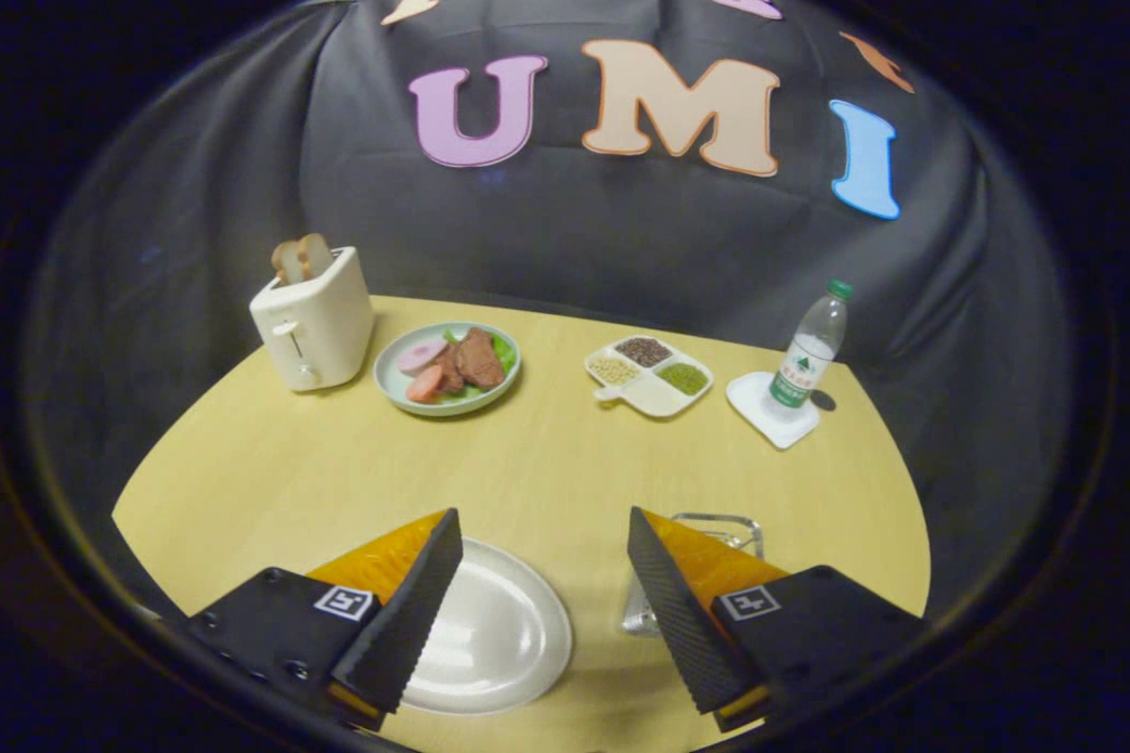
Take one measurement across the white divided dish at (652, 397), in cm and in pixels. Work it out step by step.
Physical size ≈ 17.6 cm
Edges: (587, 356), (704, 394)
Size in pixels = √((704 - 587)² + (394 - 356)²) = 123 px
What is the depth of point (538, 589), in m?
0.226
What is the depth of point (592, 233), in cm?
59.1
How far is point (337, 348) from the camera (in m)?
0.424
